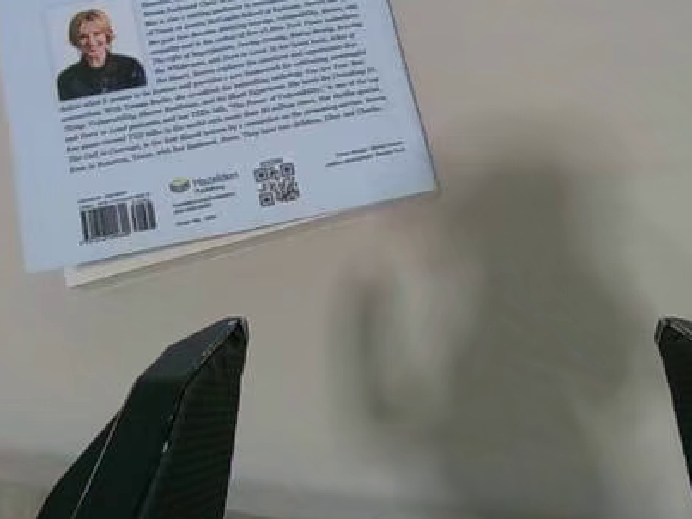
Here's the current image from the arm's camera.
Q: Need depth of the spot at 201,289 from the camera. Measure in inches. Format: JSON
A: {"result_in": 9.1}
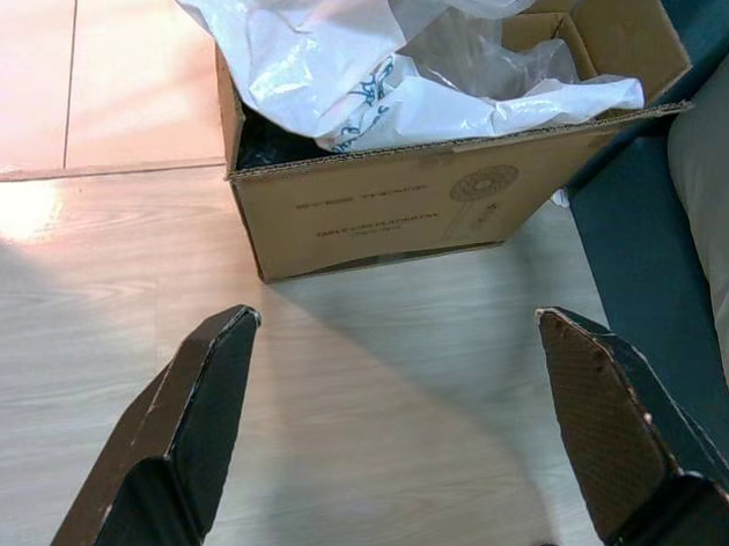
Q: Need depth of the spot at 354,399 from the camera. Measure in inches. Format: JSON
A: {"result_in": 27.7}
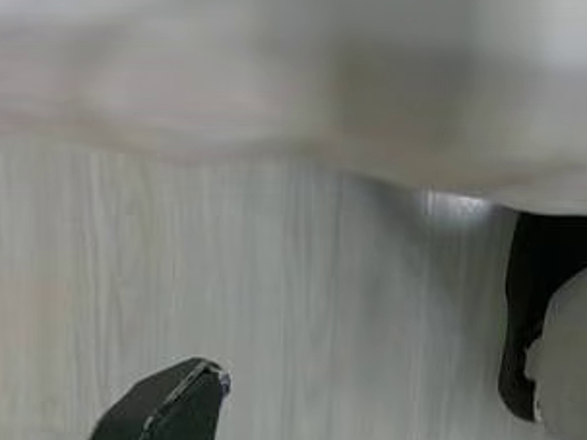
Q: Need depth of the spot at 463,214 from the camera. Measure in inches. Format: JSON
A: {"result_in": 24.8}
